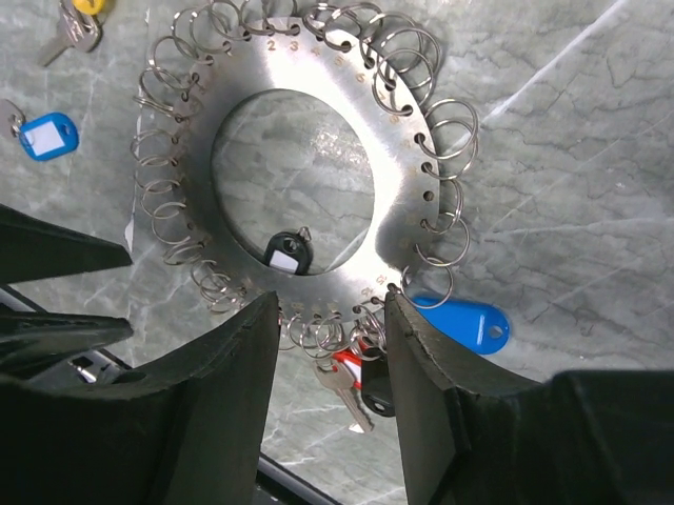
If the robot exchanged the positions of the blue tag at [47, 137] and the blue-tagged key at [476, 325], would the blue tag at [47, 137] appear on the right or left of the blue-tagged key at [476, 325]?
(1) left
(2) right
(2) right
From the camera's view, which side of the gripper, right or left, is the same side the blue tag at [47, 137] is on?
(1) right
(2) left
(2) left
